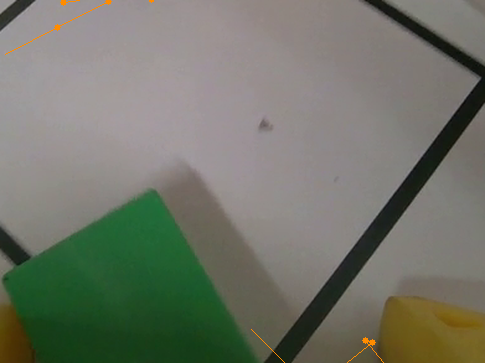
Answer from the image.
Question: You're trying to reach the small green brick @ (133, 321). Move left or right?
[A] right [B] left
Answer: [B]

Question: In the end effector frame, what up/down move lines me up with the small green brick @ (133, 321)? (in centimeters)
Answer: up by 0.9 cm

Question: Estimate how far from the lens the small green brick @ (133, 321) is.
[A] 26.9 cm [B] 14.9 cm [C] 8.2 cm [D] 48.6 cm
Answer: [C]

